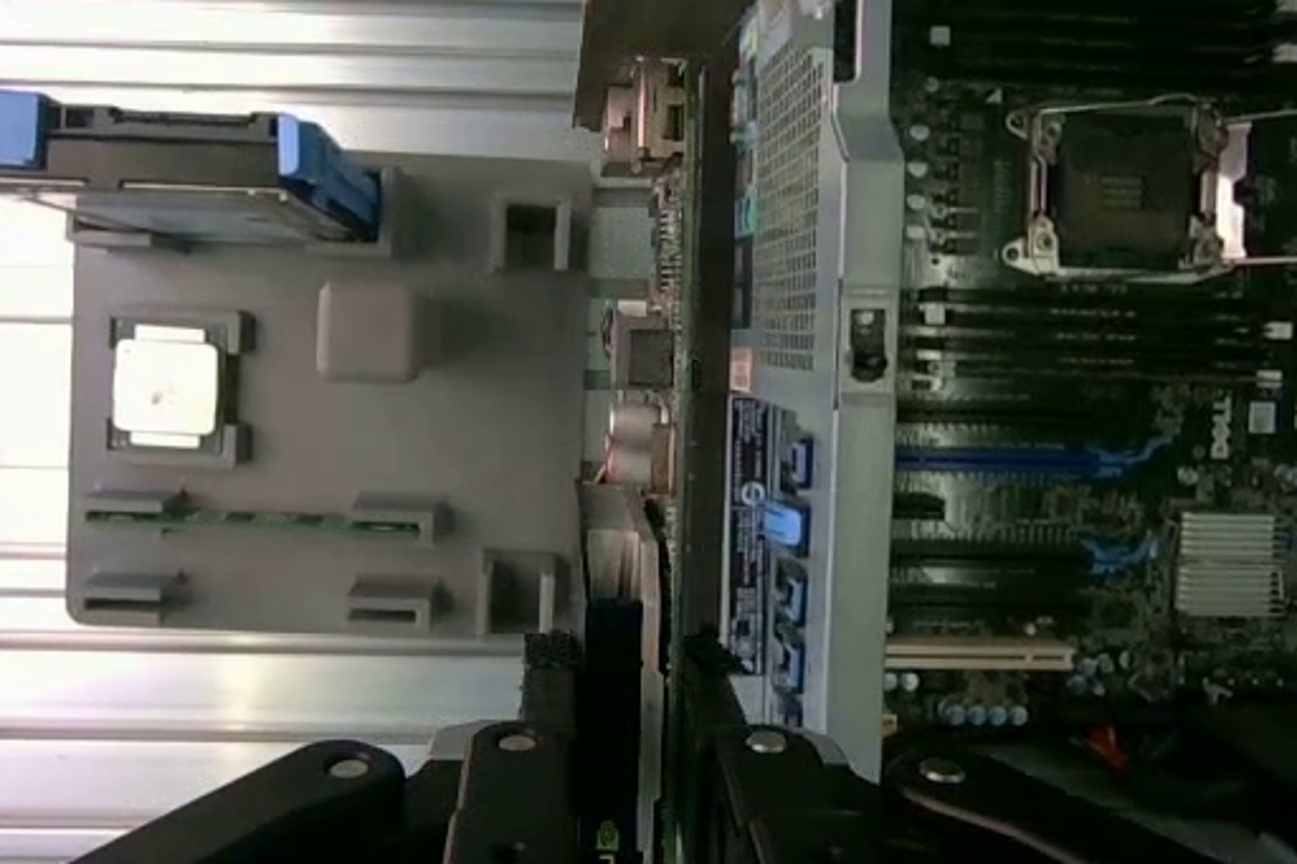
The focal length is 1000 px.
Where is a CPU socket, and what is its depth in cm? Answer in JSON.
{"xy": [1123, 173], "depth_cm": 42.0}
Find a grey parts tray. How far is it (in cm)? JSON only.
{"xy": [330, 437], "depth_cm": 43.0}
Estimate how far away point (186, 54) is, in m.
0.430
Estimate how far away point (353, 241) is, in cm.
38.9
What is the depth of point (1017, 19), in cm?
41.7
